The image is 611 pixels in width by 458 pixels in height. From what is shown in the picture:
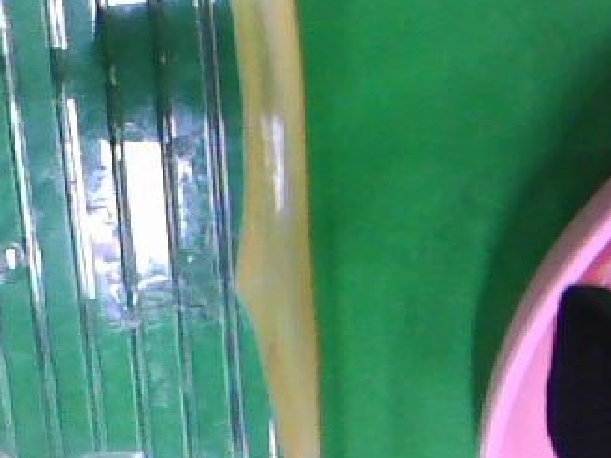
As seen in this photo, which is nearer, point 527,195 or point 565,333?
point 565,333

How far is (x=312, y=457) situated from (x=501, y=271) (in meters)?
0.06

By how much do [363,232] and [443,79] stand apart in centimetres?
3.9

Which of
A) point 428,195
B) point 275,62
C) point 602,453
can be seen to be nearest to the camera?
point 602,453

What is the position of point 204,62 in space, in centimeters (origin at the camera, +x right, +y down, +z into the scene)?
(-2.2, -3.6, 19.6)

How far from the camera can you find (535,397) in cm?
21.1

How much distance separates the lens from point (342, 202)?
209 millimetres

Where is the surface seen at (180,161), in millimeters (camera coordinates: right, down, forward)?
(-28, -15, 204)

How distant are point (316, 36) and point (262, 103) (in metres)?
0.02

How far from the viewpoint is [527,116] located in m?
0.20

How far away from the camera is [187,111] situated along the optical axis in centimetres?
20.0

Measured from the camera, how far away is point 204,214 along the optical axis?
0.684 feet

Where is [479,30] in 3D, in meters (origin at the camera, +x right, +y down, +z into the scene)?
(0.037, -0.042, 0.196)

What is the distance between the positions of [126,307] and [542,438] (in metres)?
0.10

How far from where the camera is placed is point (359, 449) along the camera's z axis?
23.2 centimetres

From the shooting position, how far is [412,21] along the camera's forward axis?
195 mm

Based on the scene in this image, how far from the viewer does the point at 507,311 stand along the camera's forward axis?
22.1cm

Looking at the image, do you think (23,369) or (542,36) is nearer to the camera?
(542,36)

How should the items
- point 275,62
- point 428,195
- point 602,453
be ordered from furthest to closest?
point 428,195 > point 275,62 > point 602,453

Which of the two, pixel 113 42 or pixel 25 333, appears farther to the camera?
pixel 25 333

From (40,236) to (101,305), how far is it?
22 millimetres

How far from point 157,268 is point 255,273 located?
24mm

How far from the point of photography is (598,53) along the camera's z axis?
0.654 ft
